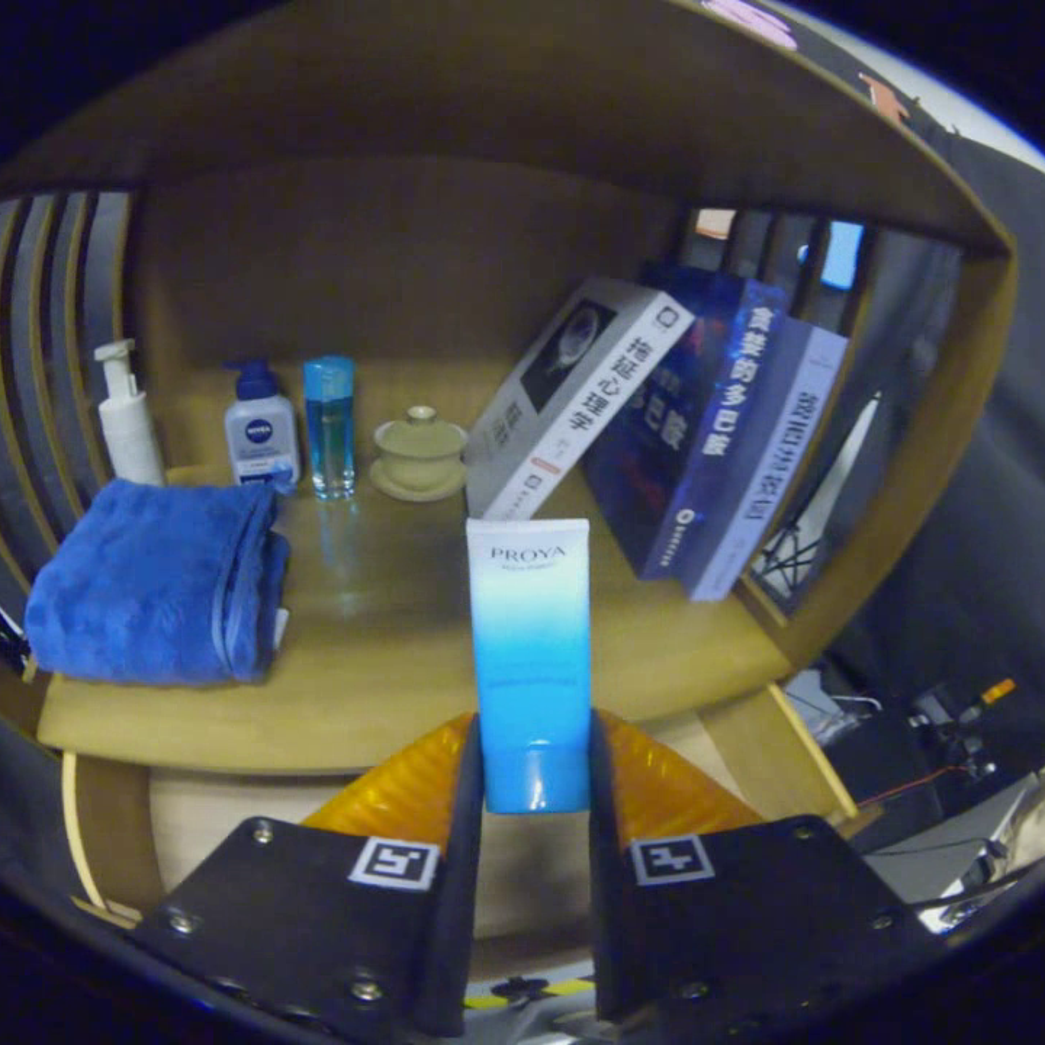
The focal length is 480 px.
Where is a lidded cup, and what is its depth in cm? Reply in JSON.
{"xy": [420, 453], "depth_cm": 36.2}
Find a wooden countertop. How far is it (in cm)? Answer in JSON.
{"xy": [385, 653], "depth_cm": 27.1}
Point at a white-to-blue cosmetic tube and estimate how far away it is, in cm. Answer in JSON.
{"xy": [531, 653], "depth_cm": 13.5}
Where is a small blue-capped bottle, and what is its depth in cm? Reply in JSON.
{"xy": [261, 428], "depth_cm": 33.1}
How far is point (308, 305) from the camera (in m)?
0.324
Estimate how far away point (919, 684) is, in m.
0.759
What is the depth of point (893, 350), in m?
0.652
